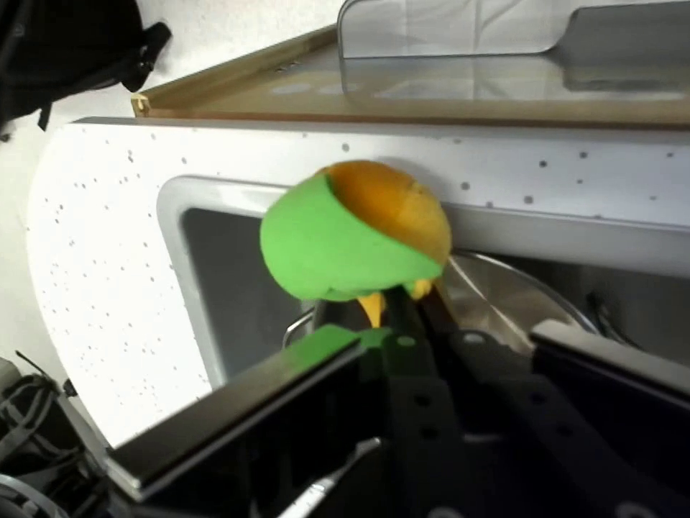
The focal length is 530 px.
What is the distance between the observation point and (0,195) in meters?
1.572

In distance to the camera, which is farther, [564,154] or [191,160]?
[191,160]

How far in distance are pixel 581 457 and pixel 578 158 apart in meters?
0.092

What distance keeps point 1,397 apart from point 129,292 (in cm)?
221.5

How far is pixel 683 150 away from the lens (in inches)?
5.28

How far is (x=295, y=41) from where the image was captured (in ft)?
1.200

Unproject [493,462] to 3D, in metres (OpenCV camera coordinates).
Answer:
(0.025, 0.035, 0.091)

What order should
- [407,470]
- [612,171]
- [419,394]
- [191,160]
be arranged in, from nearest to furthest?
[407,470] → [419,394] → [612,171] → [191,160]

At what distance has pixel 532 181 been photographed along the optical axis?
6.16 inches

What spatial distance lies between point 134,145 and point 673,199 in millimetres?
205

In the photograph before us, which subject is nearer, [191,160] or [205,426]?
[205,426]

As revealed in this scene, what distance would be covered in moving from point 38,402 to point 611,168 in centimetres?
229.1

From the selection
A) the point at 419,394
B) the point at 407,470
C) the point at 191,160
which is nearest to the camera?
the point at 407,470

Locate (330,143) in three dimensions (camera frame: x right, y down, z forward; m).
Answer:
(-0.005, -0.040, 0.183)

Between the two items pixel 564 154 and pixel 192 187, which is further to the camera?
pixel 192 187

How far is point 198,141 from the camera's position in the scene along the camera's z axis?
21.2 cm

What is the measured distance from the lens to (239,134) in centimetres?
20.0

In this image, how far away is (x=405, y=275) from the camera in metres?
0.145

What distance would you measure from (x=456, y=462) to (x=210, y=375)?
23.1 centimetres

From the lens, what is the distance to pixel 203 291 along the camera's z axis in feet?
0.850

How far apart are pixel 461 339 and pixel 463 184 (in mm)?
59

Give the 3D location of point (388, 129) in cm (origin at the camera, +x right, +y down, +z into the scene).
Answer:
(1.4, -4.2, 17.4)

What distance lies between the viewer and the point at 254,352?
29.2cm
